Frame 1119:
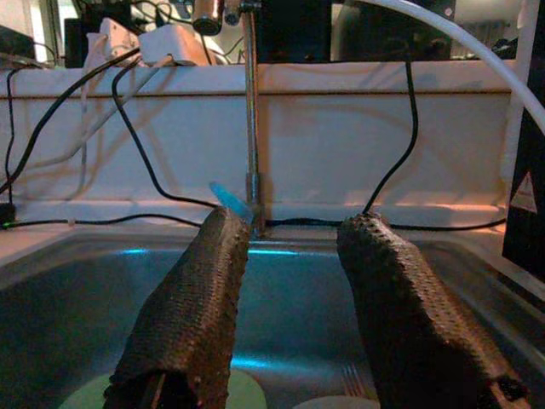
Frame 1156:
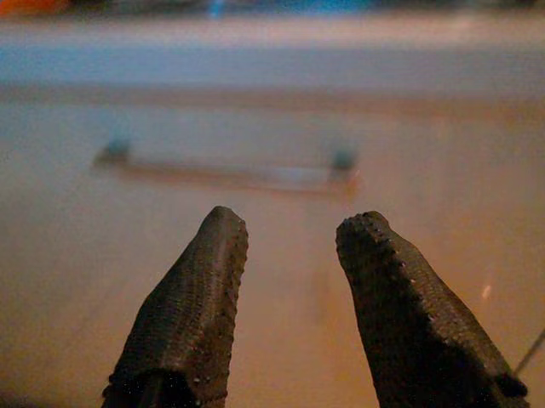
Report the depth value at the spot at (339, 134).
240mm.
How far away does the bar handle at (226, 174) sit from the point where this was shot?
279mm.
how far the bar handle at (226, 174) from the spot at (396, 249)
218mm.
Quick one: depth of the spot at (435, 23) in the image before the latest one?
221mm.
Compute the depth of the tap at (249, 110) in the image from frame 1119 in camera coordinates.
440mm.
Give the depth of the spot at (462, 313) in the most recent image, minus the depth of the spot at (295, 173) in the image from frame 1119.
-453mm.
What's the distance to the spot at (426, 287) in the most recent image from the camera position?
66mm.
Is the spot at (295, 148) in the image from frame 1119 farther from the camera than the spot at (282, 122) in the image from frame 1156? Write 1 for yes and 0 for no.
1
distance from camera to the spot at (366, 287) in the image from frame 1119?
81mm.
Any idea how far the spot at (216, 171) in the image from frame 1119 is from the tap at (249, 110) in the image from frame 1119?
123mm.
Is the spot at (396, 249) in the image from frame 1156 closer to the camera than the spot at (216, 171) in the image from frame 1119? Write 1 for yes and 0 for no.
1
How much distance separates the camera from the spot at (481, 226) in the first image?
492mm.
